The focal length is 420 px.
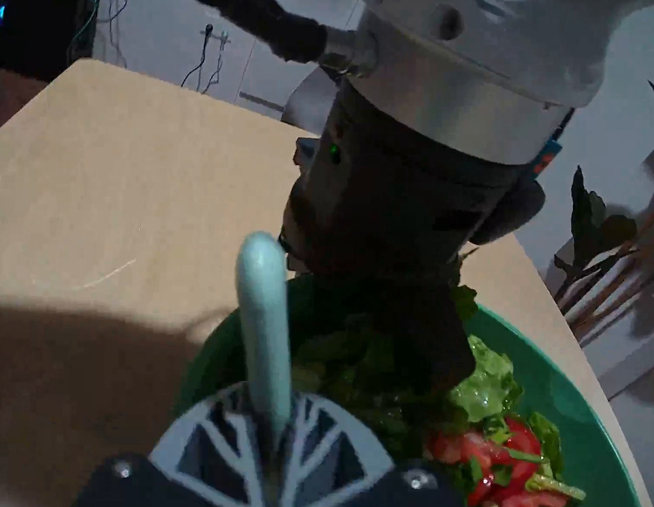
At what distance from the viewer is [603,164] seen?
1725 millimetres

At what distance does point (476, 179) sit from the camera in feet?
0.454

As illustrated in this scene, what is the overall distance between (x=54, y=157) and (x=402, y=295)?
0.296 meters

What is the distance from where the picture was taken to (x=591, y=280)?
4.298ft

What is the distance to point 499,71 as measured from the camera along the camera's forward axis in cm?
11.3

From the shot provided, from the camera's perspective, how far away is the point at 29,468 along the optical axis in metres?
0.156

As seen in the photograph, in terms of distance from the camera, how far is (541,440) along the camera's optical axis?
0.243 metres

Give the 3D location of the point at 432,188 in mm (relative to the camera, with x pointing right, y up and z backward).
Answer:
(35, 21, -140)

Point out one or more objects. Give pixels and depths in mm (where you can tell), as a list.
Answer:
- salad (501, 466): 210 mm
- pale mint utensil (263, 322)

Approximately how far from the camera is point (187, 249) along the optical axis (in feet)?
0.979

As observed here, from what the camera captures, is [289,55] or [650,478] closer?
[289,55]

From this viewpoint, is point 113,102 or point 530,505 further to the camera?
point 113,102

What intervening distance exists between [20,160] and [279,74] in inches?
88.04

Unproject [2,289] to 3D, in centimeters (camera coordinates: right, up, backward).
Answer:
(-18.4, -2.0, -20.8)

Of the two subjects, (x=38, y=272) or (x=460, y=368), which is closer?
(x=460, y=368)

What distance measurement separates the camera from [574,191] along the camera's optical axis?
129.6cm

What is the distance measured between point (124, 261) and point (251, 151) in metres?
0.220

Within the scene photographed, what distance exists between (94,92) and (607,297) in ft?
4.682
